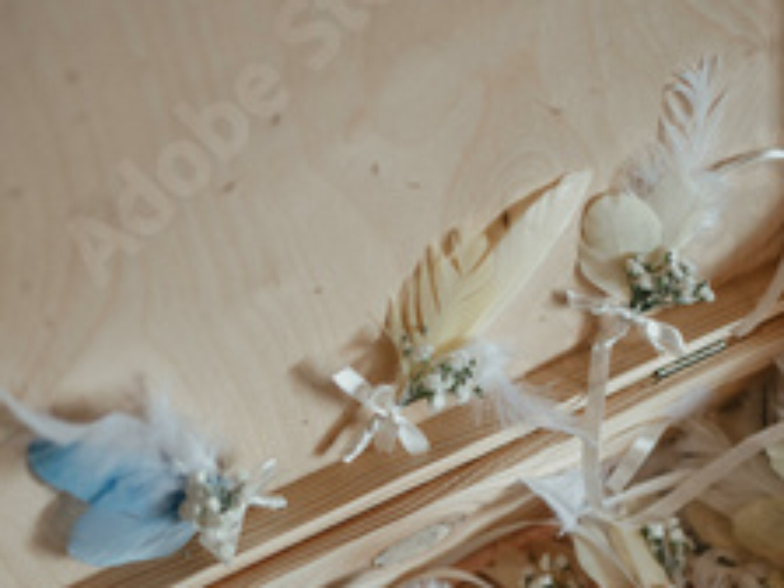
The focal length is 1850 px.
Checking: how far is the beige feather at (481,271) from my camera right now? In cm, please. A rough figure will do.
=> 71cm.
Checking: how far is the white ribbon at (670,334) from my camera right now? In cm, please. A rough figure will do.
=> 76cm.
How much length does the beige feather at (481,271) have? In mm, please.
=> 96mm.
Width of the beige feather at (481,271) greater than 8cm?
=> No.
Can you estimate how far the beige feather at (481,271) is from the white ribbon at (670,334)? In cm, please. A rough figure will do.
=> 10cm.
